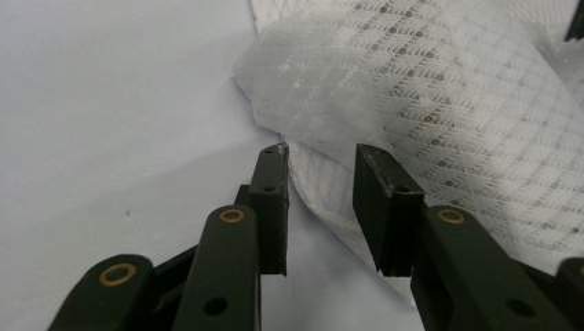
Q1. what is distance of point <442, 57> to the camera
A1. 92 millimeters, roughly.

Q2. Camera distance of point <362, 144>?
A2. Its depth is about 99 millimeters.

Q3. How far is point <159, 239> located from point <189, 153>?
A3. approx 31 millimeters

